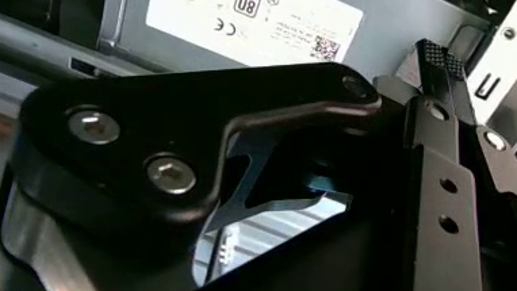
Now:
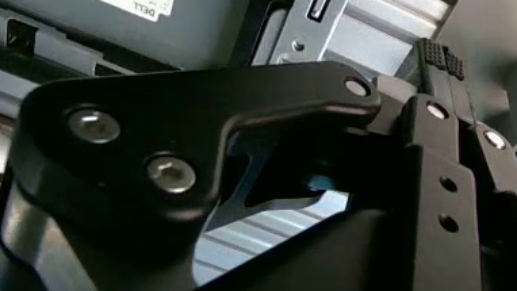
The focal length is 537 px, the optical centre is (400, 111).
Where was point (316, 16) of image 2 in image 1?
[483, 95]
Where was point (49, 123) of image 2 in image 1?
on the gripper
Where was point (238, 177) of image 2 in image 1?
on the gripper
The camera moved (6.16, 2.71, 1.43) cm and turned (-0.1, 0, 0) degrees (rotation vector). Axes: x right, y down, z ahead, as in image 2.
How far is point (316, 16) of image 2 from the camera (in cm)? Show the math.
Same point in image 1: (483, 95)
Lens distortion: small
Corrected for the turn = (483, 95) rotated by (0.1, 0, 0) degrees = (483, 94)
Shift in x = 483 − 316 = 167 px
Pixels from centre = 483 − 400 = 83 px
Depth = (focal length × move right − pixels from centre × move ahead) ÷ shift = (537 × 6.16 − 83 × 1.43) ÷ 167 = (3307.92 − 118.69) ÷ 167 = 3189.23 ÷ 167 = 19.1 cm
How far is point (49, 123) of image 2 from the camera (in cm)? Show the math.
Same point in image 1: it moves with the camera, so can't triangulate
Estimated depth ≈ 7.0 cm
